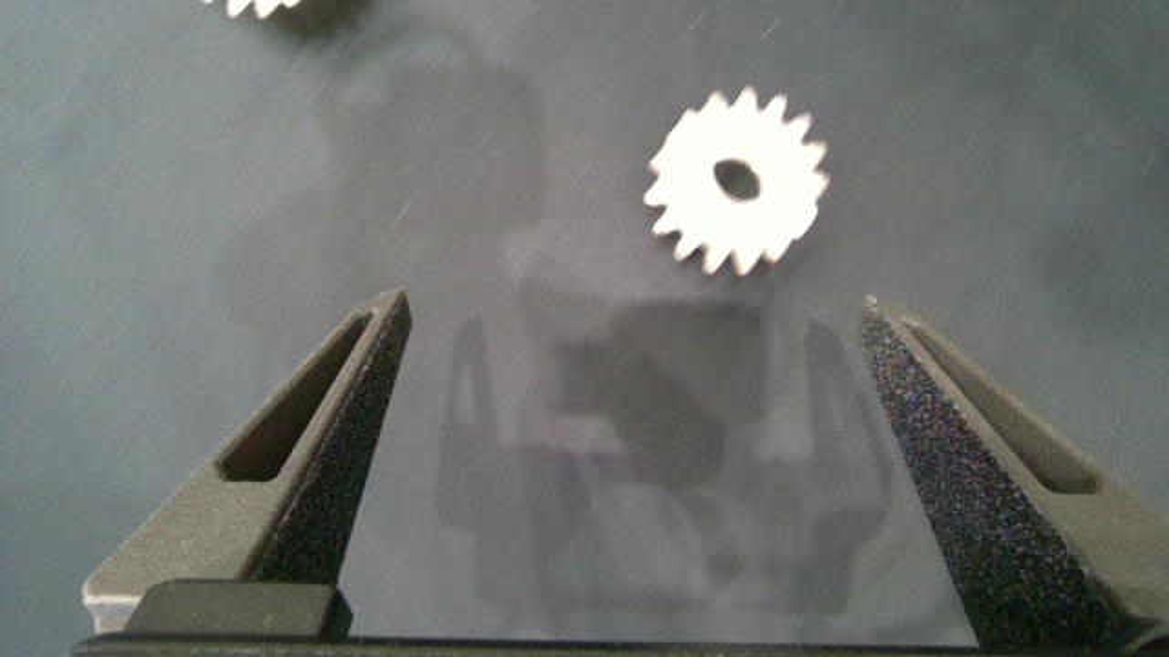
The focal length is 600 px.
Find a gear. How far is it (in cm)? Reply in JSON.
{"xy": [740, 185], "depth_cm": 15.1}
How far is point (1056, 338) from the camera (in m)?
0.168
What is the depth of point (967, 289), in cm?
16.9
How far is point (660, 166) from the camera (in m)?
0.150
